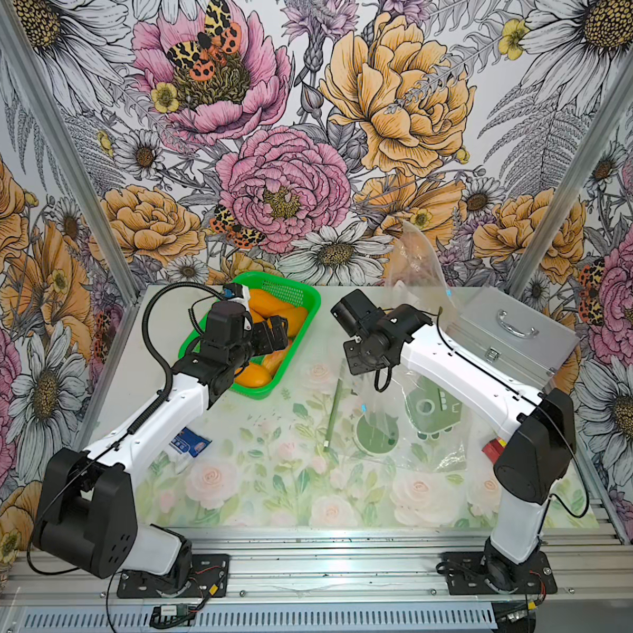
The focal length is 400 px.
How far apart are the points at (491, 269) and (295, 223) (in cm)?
62.3
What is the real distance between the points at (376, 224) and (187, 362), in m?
0.689
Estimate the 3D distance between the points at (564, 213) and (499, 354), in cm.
42.9
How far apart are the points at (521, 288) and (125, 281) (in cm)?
121.3
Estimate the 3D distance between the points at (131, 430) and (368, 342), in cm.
34.9
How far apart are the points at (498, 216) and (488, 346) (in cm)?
38.2
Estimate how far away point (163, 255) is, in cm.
117.3
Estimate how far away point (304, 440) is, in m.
0.934
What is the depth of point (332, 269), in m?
1.224
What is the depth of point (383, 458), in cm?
91.0
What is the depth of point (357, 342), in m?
0.779
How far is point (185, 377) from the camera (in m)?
0.592
